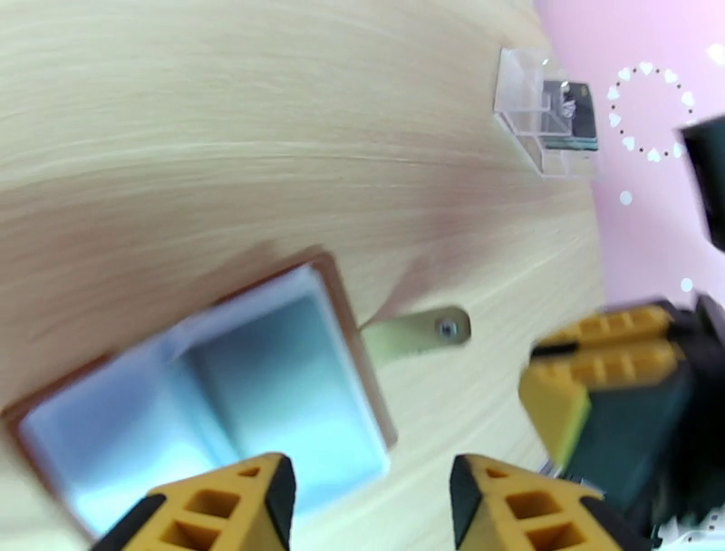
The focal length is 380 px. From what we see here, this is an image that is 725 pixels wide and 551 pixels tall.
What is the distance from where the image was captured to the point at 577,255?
0.393 m

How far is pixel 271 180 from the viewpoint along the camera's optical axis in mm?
154

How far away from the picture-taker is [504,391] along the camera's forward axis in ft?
0.876

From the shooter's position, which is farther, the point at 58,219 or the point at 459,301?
the point at 459,301

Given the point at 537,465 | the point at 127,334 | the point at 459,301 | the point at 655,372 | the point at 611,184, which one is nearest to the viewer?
the point at 655,372

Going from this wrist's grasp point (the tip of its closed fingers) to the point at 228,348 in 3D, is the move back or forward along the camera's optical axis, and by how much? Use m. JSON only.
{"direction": "forward", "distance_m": 0.035}

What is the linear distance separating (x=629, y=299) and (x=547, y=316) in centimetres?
32.8

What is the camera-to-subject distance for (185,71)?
0.416 feet

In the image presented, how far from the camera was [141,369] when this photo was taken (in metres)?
0.106

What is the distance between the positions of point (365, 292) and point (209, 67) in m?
0.129

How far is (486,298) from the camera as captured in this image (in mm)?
253

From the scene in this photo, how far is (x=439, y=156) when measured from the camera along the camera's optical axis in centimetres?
22.9

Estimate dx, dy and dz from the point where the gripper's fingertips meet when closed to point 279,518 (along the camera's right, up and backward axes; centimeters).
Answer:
(-2.4, -1.0, 1.1)

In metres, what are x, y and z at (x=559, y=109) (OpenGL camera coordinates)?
(0.184, 0.164, -0.295)

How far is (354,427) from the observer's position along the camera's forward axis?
15.4 cm

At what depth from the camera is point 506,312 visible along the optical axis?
0.271 m

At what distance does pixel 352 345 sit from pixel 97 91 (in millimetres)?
162

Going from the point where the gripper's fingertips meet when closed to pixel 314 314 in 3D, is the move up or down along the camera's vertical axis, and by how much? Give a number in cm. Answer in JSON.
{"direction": "up", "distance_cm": 3.7}

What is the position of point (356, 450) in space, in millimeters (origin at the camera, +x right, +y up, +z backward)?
(-4, -72, -154)

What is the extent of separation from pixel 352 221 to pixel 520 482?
0.139 meters

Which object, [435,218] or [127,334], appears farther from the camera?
[435,218]

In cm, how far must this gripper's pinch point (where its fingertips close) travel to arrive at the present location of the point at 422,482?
14.0

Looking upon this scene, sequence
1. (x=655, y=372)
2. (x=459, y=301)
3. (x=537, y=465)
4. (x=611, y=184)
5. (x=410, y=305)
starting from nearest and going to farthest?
(x=655, y=372) < (x=410, y=305) < (x=459, y=301) < (x=537, y=465) < (x=611, y=184)

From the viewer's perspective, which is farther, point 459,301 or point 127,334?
point 459,301

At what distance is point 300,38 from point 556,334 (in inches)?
7.42

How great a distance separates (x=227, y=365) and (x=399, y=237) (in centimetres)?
11.4

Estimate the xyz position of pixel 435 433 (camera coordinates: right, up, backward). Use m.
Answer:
(0.042, -0.090, -0.214)
